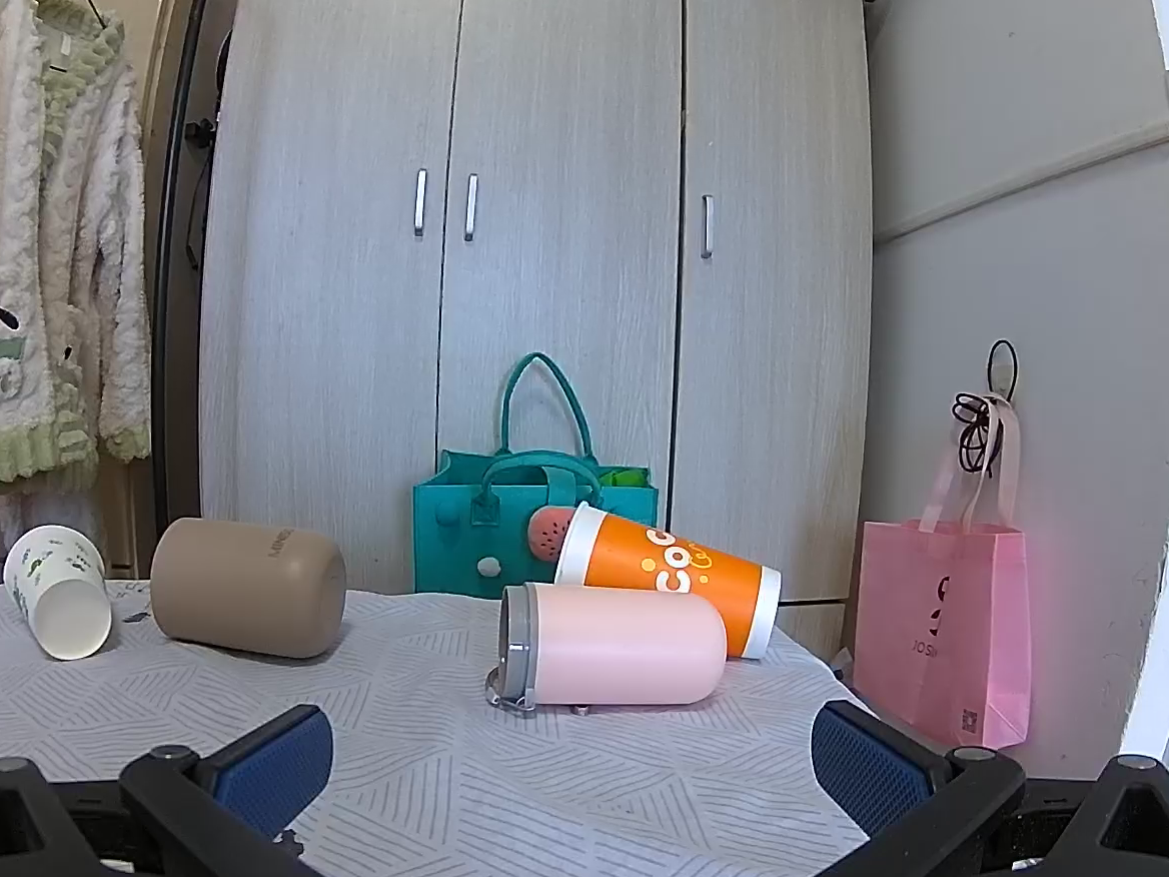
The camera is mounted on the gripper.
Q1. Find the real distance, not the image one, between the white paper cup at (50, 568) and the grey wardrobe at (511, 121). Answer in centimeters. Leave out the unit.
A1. 91

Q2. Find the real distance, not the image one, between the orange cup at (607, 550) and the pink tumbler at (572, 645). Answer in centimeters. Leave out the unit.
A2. 11

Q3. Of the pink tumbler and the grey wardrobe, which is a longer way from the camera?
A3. grey wardrobe

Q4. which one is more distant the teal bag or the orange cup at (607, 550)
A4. teal bag

